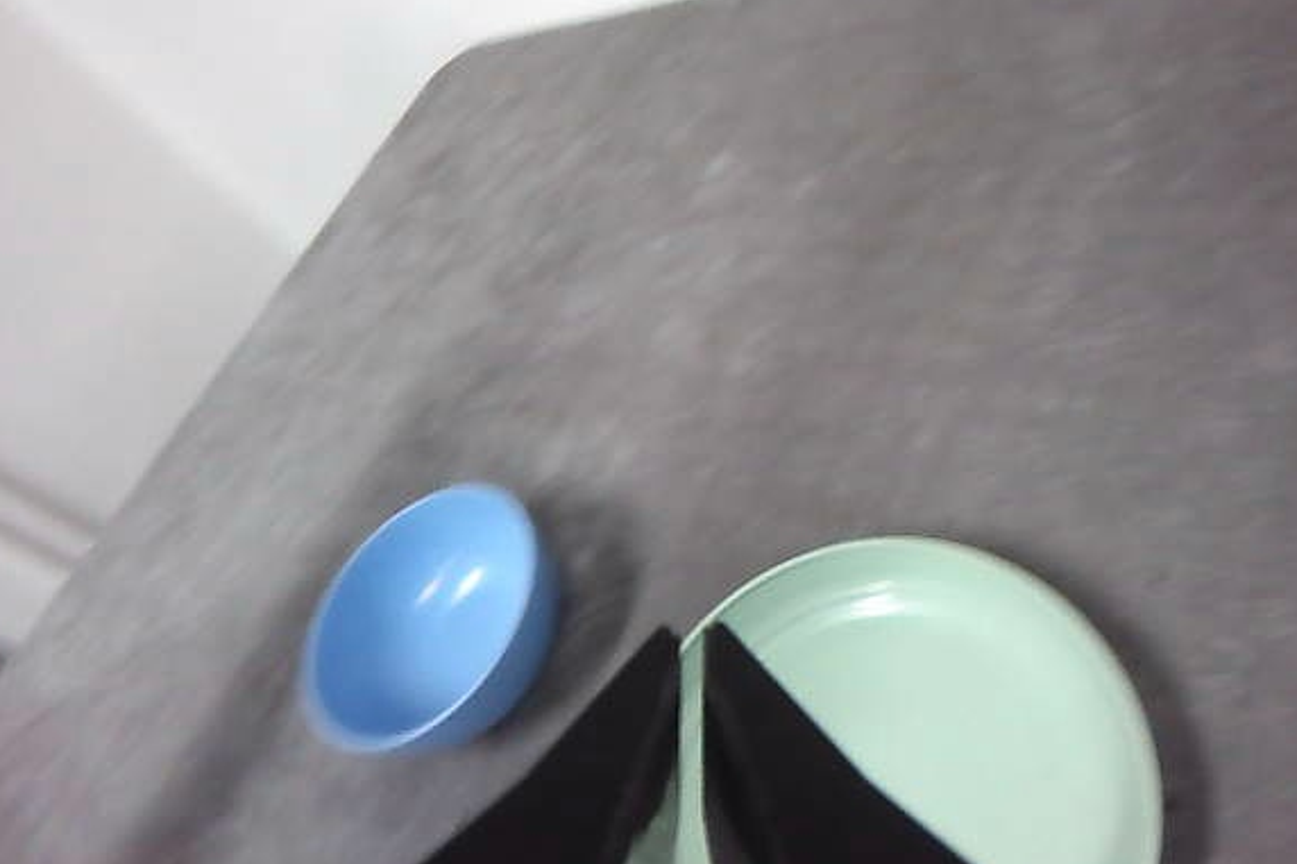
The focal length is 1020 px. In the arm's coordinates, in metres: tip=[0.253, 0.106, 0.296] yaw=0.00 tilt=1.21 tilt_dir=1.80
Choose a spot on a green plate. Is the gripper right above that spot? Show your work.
Green plate: at (939, 724)
Going straight down, the gripper lands: below the image
Error right in the image ~ -0.047 m
Error up in the image ~ 0.124 m
Image right, in the arm's axes = (cos(yaw), sin(yaw)) = (cos(0.00), sin(0.00)) = (1.000, 0.000)
Image up, in the arm's axes = (-sin(yaw), cos(yaw)) = (0.000, 1.000)
Move = error right * image right + error up * image up = -0.047 * (1.000, 0.000) + 0.124 * (0.000, 1.000) = (-0.047, 0.124) m
Target = tip + move = (0.253, 0.106) + (-0.047, 0.124) = (0.206, 0.230) m
Length of the move = sqrt((-0.047)**2 + 0.124**2) = 0.133 m
Lined up (within 0.02 m)? 0.133 >= 0.02, so no
